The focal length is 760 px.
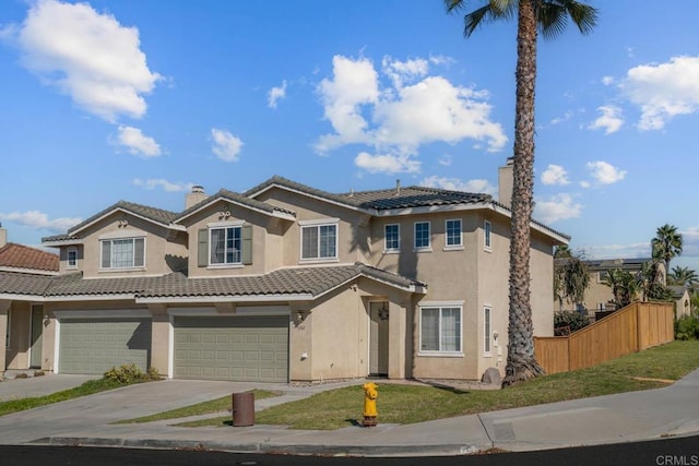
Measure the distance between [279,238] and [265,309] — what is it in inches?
133

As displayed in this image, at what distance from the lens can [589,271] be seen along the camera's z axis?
52.3 meters

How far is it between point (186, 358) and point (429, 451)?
15563 mm

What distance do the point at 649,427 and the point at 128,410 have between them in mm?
13225

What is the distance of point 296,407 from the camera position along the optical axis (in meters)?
18.7

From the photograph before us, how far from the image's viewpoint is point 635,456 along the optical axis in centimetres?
1041

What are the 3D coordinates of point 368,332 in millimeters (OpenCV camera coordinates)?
(648, 3369, 25844)

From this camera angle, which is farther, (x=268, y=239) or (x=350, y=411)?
(x=268, y=239)

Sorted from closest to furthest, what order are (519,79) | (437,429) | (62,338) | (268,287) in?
(437,429)
(519,79)
(268,287)
(62,338)

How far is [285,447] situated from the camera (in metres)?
13.0

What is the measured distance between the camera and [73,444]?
50.5 ft

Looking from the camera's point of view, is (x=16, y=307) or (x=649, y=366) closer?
(x=649, y=366)

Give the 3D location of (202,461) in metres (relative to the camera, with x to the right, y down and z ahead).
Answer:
(-2.38, 3.71, 12.38)

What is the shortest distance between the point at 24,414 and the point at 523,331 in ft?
44.3

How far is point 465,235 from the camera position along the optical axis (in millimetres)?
24938

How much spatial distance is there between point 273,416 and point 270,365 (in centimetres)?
716

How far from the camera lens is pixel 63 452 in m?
14.3

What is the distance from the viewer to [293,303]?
23.5 meters

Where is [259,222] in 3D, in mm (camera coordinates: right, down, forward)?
(-3104, -376, 26266)

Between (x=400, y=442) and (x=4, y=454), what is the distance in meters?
7.42

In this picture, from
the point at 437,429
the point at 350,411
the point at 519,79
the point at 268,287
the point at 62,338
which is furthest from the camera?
the point at 62,338

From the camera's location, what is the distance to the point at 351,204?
2555cm

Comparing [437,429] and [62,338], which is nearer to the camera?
[437,429]
